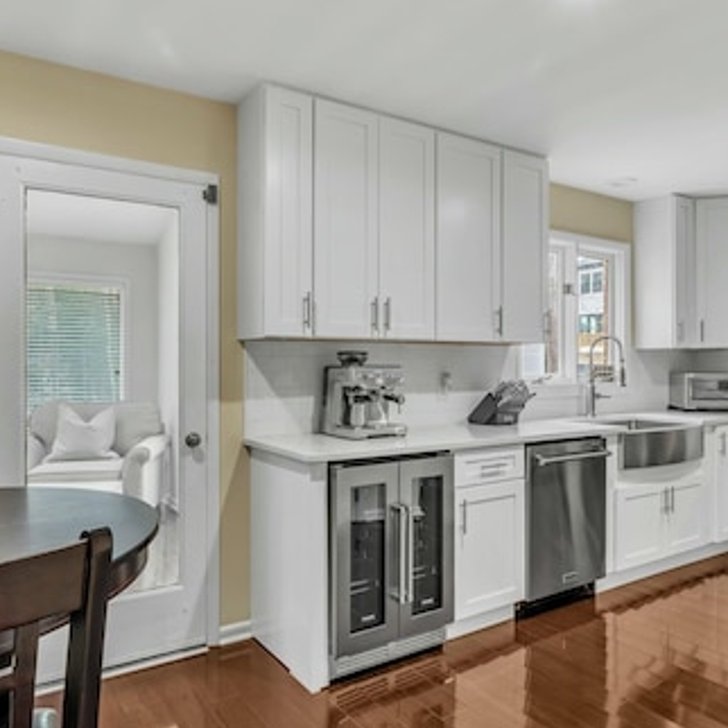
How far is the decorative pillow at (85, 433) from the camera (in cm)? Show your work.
Opposite edges: (47, 456), (114, 456)
True span ≈ 27.8 cm
Span in the image = 114 − 47 = 67 px
Focal length ≈ 670 px
Distance = focal length × true span ÷ span in the image = 670 × 27.8 ÷ 67 = 278.0 cm
